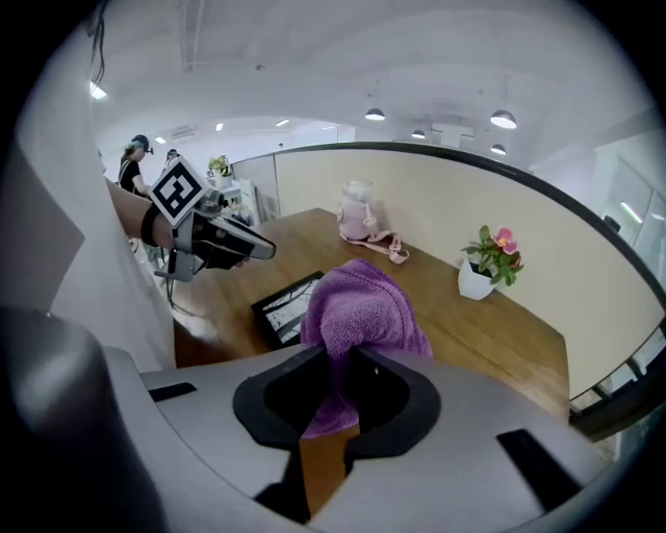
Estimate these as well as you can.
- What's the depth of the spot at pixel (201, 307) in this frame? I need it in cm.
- 24.5 centimetres
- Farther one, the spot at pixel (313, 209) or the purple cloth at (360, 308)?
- The spot at pixel (313, 209)
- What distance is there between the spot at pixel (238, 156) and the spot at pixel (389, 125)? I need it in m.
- 4.920 metres
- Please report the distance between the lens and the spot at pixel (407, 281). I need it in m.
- 0.330 metres
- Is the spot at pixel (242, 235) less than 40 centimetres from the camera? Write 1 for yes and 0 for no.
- 1
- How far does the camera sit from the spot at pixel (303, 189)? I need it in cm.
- 76.5 centimetres
